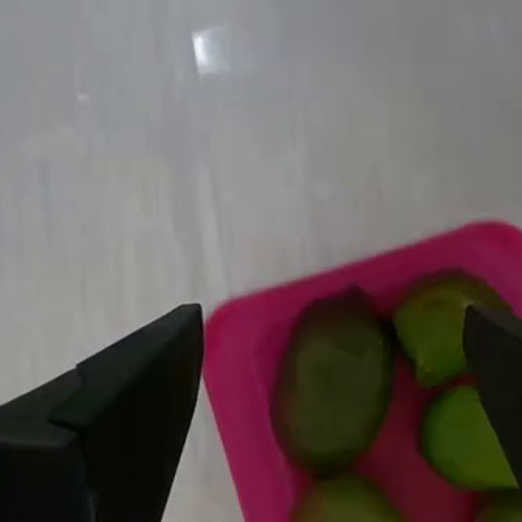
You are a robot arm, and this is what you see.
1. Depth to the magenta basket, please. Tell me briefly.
19.6 cm or so.
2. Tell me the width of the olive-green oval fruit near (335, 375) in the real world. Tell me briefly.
I'd say 4.4 cm.
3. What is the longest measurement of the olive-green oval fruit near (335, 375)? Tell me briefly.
Somewhere around 7.1 cm.
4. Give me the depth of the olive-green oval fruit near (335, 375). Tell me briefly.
19.0 cm.
